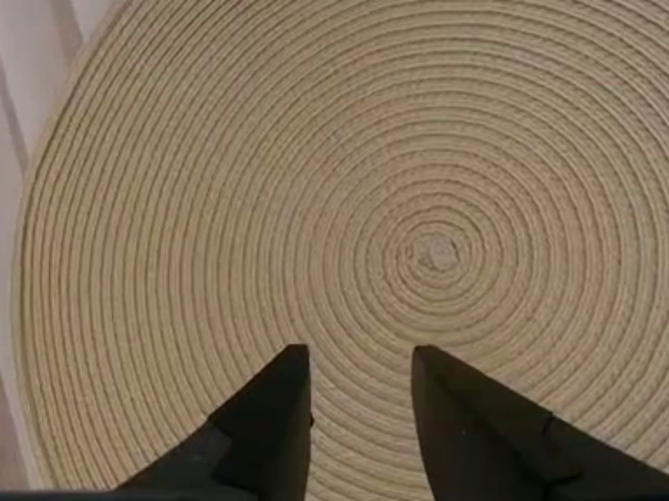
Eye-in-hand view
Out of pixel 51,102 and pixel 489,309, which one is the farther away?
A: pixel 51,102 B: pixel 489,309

A

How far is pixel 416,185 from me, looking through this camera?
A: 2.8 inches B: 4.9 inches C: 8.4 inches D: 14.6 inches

C

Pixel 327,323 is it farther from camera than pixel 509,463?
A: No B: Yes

B

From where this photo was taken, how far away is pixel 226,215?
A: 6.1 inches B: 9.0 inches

B

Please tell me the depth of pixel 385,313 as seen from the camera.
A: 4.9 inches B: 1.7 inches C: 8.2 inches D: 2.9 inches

C

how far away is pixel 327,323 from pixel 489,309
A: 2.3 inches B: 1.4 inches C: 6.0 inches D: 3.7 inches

A

